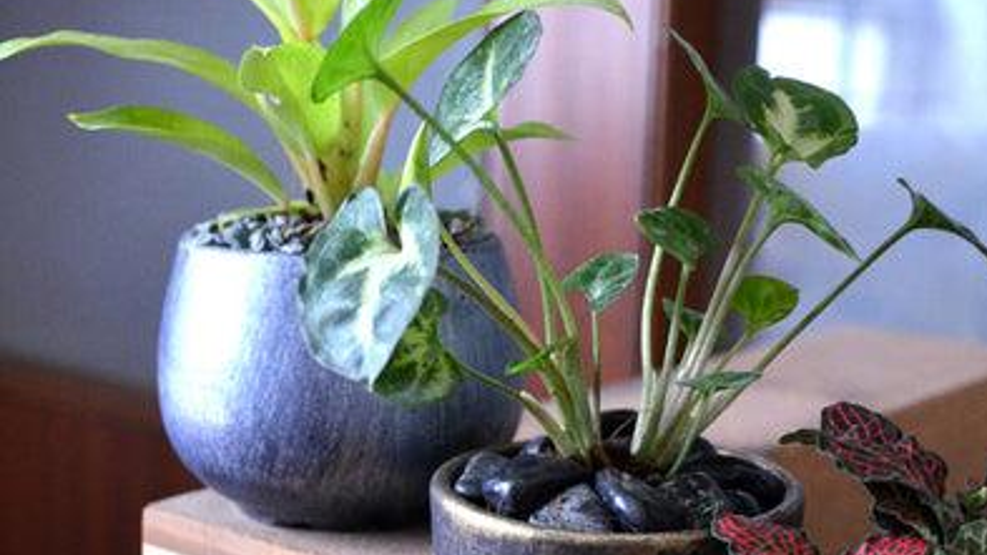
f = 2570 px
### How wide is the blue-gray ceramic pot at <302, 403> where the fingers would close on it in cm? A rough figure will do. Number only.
9

